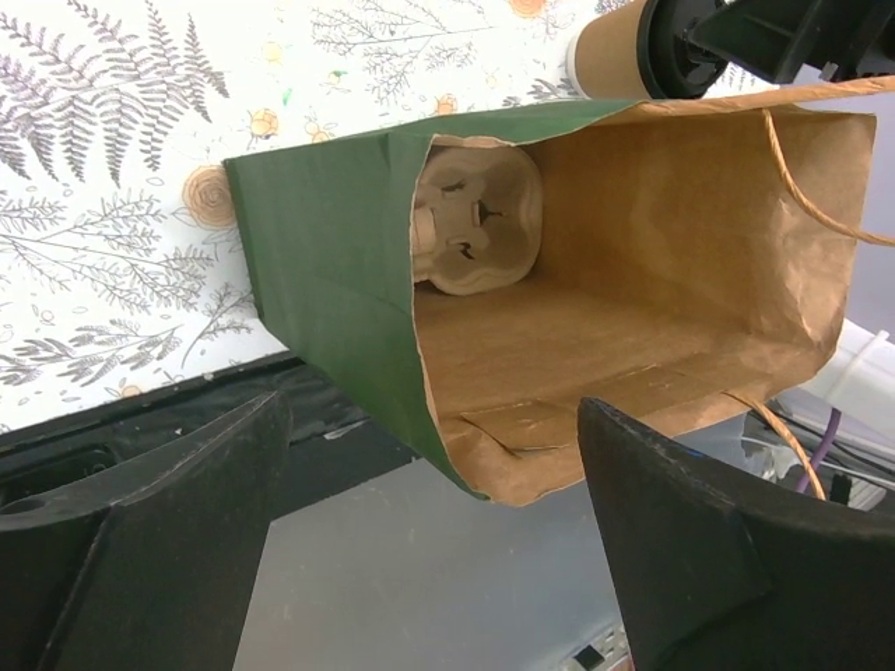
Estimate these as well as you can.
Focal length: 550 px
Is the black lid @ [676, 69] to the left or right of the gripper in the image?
right
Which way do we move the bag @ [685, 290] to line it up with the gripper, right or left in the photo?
left
